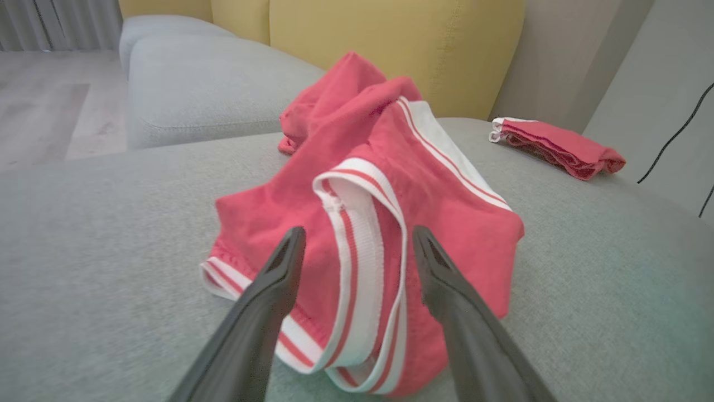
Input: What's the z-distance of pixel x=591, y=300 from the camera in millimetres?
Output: 187 mm.
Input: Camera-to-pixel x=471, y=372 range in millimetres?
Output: 63 mm.
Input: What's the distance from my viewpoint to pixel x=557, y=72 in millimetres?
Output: 689 mm.
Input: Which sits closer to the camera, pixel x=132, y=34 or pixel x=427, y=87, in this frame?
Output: Pixel x=427, y=87.
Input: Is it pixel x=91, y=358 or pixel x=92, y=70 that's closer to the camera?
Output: Pixel x=91, y=358.
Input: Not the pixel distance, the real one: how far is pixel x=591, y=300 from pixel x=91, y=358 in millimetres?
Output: 289 mm.
